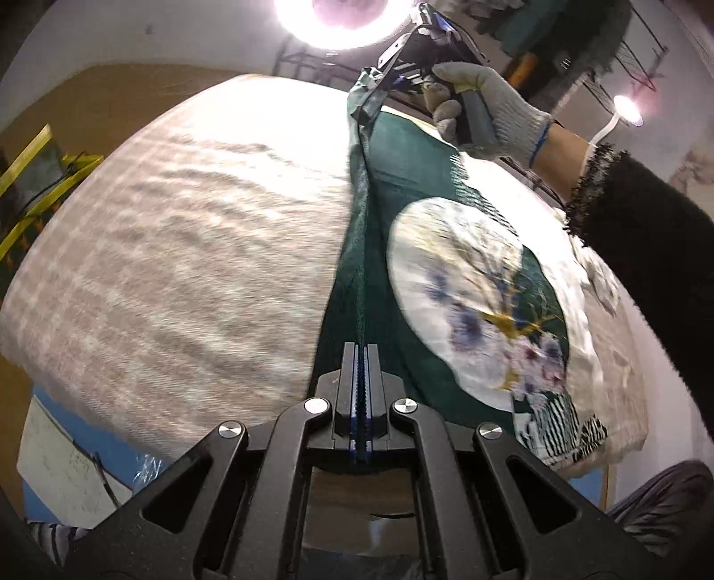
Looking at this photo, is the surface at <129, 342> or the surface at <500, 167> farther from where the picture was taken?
the surface at <500, 167>
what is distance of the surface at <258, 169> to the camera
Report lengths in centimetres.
approx. 25.9cm
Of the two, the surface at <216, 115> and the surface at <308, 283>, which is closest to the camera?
the surface at <308, 283>
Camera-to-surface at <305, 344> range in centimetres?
approx. 17.6cm
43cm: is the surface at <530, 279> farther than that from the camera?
no
